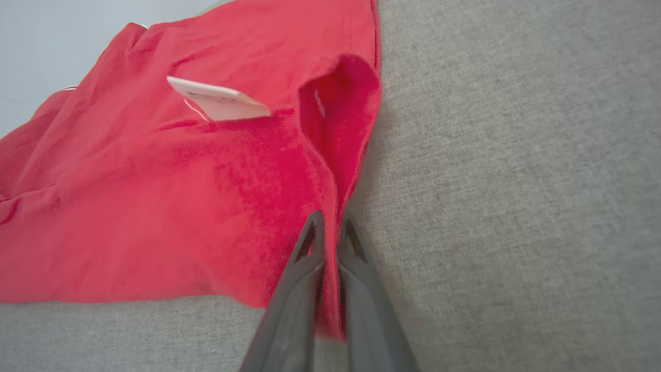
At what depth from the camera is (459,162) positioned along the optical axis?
101 millimetres

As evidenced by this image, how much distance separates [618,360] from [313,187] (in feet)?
0.338

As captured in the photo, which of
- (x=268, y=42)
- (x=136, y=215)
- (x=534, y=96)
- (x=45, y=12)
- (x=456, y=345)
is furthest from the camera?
(x=45, y=12)

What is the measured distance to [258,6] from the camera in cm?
21.7

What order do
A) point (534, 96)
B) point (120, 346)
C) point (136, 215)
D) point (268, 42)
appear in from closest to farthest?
point (534, 96) < point (120, 346) < point (136, 215) < point (268, 42)

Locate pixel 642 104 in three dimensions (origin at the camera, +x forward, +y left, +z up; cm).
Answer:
(8.6, -9.9, 2.6)

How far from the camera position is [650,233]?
70 mm

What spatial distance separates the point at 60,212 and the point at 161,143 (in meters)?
0.084

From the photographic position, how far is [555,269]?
7.5 cm

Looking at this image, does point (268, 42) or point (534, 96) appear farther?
point (268, 42)

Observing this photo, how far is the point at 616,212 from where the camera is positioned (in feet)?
0.247

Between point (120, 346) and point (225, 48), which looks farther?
point (225, 48)

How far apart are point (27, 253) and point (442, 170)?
236 mm

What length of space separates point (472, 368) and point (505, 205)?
0.049 metres

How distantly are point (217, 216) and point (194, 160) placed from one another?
0.038m

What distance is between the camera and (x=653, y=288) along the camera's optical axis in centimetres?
6.5

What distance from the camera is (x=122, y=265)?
0.137 metres

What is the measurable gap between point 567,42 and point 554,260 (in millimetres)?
86

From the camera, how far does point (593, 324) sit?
0.066 m

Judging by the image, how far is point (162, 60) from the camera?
0.218m

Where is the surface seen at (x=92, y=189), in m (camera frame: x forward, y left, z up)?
(0.168, 0.136, -0.002)

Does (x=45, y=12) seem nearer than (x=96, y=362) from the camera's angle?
No

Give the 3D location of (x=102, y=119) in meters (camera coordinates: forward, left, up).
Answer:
(0.211, 0.160, 0.047)
